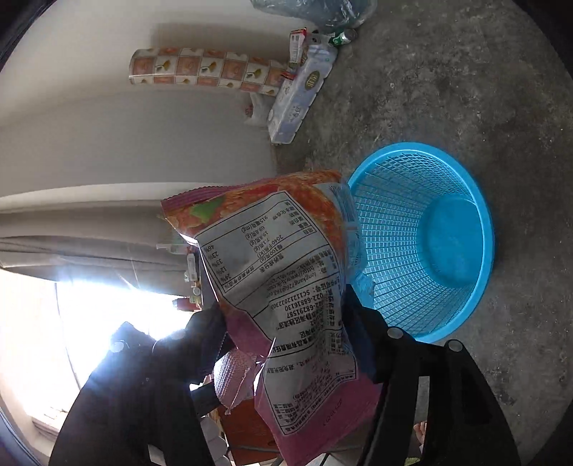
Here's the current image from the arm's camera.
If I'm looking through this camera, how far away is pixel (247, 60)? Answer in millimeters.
711
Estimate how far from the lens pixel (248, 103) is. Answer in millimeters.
1095
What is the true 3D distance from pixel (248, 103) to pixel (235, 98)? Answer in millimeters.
97
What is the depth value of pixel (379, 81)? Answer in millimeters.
443
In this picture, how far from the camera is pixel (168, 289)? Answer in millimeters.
1192
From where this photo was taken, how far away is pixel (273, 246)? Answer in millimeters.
97
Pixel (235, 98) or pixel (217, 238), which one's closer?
pixel (217, 238)
